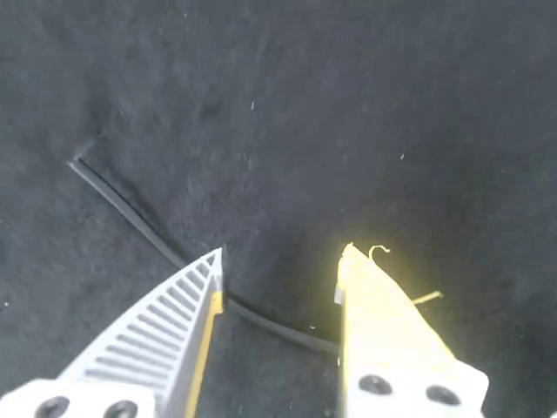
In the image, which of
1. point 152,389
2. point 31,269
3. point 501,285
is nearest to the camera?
point 152,389

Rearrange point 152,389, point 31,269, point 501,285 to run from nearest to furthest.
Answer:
point 152,389 → point 31,269 → point 501,285

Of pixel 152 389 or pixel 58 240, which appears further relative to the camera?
pixel 58 240

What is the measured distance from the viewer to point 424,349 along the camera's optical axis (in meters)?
0.082

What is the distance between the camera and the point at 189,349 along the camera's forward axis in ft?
0.277

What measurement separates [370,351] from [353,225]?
9.0cm

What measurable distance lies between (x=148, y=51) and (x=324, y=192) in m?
0.091

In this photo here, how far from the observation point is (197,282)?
10.4 centimetres

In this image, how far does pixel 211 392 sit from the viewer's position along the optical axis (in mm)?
161

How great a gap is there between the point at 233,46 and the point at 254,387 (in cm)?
14.0

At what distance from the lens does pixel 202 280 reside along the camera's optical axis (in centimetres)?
10.2

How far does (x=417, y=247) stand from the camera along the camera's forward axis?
172mm

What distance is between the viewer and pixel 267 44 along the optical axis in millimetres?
165

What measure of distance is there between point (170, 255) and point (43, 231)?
50 millimetres

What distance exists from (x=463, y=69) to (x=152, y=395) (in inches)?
6.92

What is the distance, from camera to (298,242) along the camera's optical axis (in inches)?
6.54

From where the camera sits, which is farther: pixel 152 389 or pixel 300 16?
pixel 300 16

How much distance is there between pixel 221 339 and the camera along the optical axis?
0.162 m

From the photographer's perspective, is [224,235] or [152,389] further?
[224,235]

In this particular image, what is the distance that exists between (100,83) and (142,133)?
25 millimetres

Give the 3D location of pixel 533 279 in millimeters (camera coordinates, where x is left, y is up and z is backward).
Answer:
(-119, -34, -178)

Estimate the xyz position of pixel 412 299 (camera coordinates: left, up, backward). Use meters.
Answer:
(-0.062, -0.041, -0.171)

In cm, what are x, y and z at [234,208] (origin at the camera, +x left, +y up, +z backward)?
(1.4, -0.2, -16.3)
